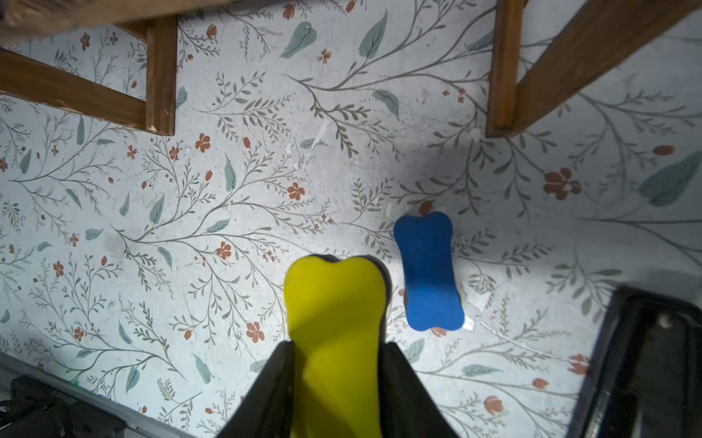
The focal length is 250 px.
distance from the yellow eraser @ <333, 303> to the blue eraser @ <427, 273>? Approx. 8.9 centimetres.
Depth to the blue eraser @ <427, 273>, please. Approx. 15.6 centimetres.
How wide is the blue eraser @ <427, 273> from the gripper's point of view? Approx. 3.0 centimetres.
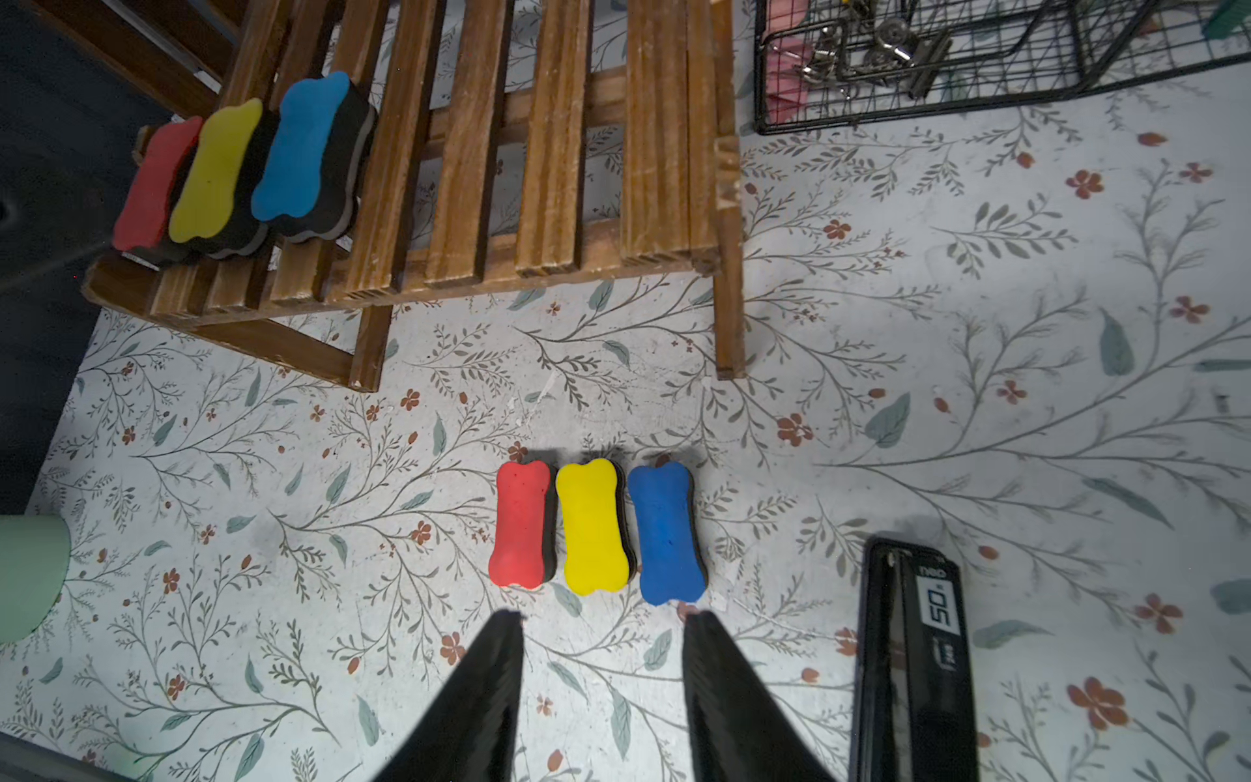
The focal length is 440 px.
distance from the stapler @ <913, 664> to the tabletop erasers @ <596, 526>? Approx. 15.8 centimetres.
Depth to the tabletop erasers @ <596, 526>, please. Approx. 26.1 centimetres.
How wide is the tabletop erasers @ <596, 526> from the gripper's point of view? Approx. 3.8 centimetres.
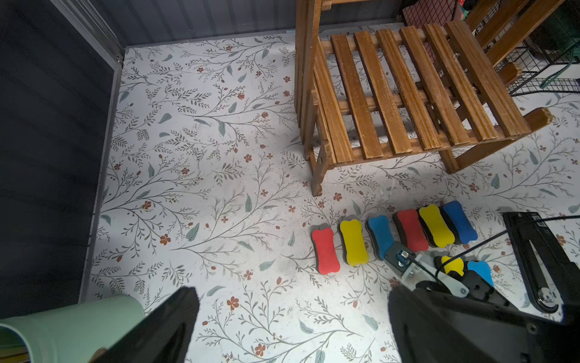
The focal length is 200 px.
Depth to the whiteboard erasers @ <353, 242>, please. Approx. 35.1 centimetres.
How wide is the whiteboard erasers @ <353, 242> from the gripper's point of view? Approx. 3.9 centimetres.
